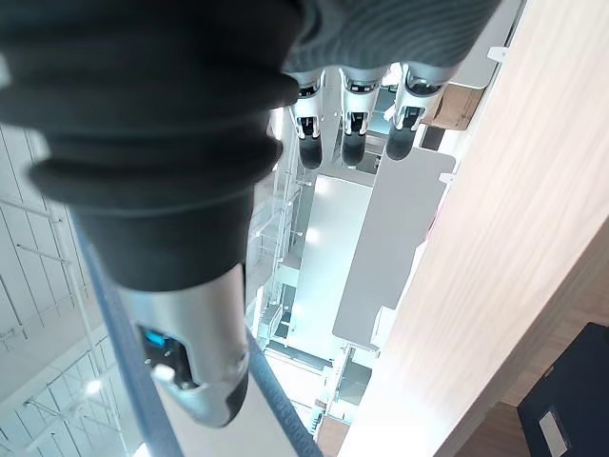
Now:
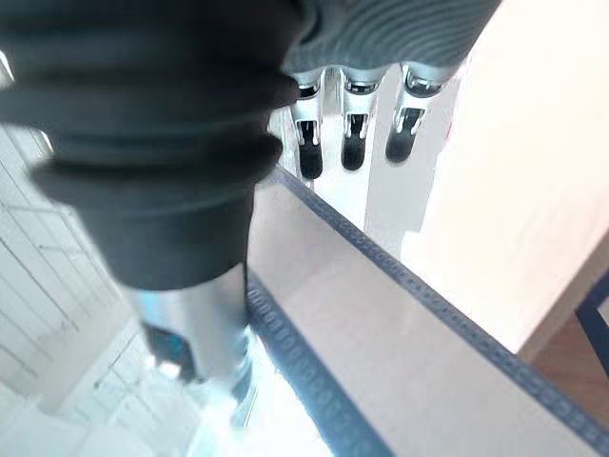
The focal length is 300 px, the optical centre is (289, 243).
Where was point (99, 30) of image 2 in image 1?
on the gripper
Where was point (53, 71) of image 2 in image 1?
on the gripper
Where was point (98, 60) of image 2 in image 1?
on the gripper
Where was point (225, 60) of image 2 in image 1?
on the gripper
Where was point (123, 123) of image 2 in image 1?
on the gripper
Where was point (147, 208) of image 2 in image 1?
on the gripper
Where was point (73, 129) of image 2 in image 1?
on the gripper
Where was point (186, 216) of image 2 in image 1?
on the gripper
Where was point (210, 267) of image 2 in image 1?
on the gripper
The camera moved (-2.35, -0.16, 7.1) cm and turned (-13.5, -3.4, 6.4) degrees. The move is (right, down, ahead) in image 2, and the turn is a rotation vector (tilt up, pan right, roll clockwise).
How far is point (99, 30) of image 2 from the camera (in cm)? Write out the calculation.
In image 1: it moves with the camera, so can't triangulate
Depth by eye ≈ 4.1 cm
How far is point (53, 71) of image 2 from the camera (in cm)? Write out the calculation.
In image 1: it moves with the camera, so can't triangulate
Depth by eye ≈ 4.4 cm
